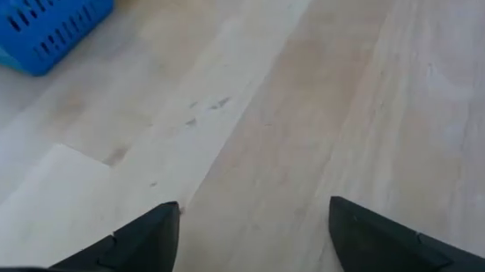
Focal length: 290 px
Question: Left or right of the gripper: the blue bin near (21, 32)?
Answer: left

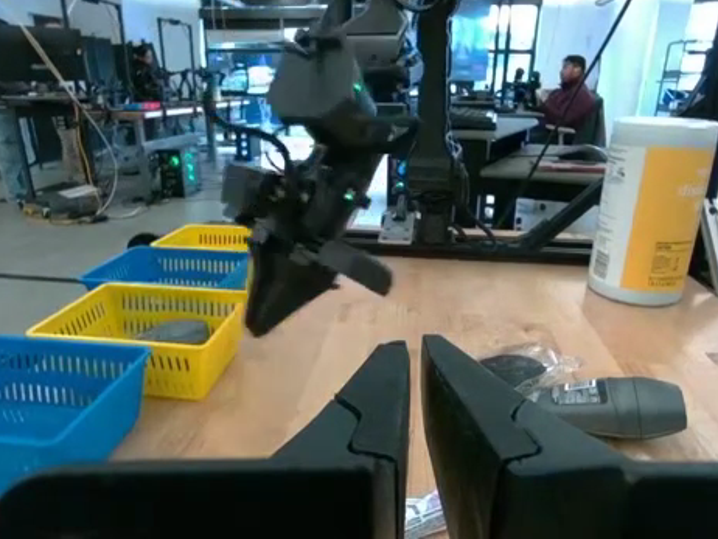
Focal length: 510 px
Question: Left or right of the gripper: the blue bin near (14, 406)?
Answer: left

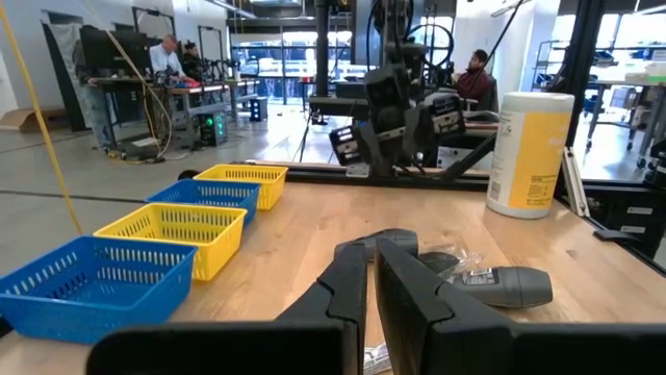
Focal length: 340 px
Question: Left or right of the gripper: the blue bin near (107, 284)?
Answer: left

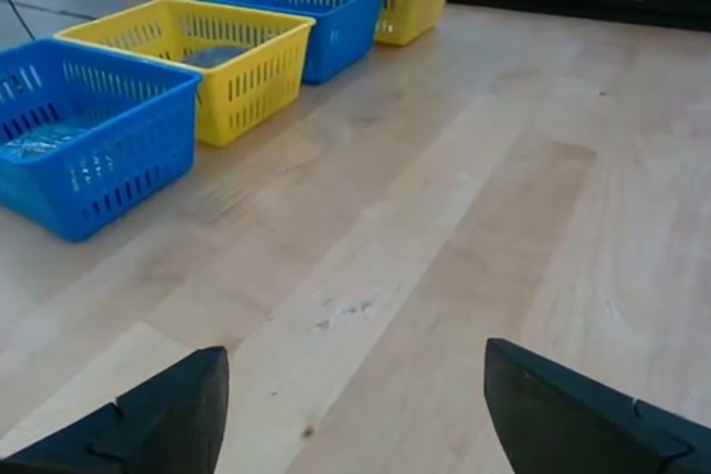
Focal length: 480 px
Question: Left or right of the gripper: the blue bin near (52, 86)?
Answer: left

